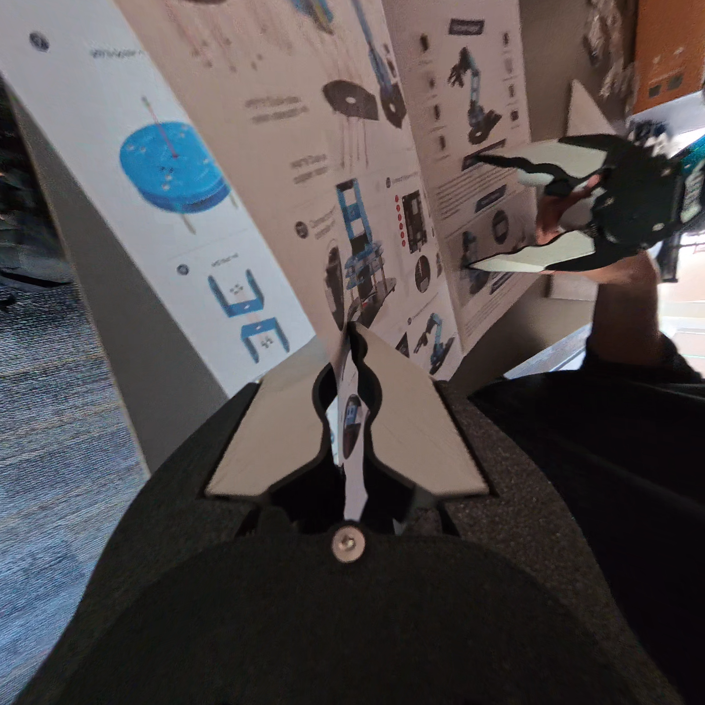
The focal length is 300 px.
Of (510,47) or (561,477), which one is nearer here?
(561,477)

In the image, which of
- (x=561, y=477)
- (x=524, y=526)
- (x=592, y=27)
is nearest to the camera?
(x=524, y=526)

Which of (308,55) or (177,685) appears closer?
(177,685)

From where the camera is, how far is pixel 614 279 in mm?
329

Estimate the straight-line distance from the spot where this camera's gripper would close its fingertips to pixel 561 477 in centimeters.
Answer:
23.7

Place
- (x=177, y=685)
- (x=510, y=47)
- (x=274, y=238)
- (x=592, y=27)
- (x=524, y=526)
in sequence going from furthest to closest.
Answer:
1. (x=592, y=27)
2. (x=510, y=47)
3. (x=274, y=238)
4. (x=524, y=526)
5. (x=177, y=685)

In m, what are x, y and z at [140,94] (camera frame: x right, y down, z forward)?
(-0.091, -0.111, 0.127)

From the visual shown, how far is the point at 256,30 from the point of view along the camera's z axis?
0.439 ft

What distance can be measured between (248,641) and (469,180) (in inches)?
13.20

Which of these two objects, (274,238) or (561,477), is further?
(561,477)

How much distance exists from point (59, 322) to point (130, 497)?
2.127 feet

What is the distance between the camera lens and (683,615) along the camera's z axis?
0.551 ft

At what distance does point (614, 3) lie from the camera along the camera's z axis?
43.5cm

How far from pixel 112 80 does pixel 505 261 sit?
0.290 meters

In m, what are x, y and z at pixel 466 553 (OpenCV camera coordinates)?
(0.019, 0.034, 0.050)

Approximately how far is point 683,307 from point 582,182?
6.900 m

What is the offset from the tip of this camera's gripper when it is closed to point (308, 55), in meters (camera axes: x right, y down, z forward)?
(-0.023, -0.140, 0.002)

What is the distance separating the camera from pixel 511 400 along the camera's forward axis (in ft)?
1.134

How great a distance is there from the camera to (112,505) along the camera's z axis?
1.042 m

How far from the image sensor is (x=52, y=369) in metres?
0.892

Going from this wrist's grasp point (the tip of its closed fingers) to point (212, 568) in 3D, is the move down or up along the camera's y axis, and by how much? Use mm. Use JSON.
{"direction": "down", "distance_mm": 50}

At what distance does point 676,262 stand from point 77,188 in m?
2.844

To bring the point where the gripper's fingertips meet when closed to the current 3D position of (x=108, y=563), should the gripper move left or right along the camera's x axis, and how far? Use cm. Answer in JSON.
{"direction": "left", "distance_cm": 4.3}

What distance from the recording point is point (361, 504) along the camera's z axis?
0.230 meters

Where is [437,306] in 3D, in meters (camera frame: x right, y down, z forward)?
(0.077, -0.042, 0.269)

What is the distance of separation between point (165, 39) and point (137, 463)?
130.1 cm

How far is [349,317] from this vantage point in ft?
0.531
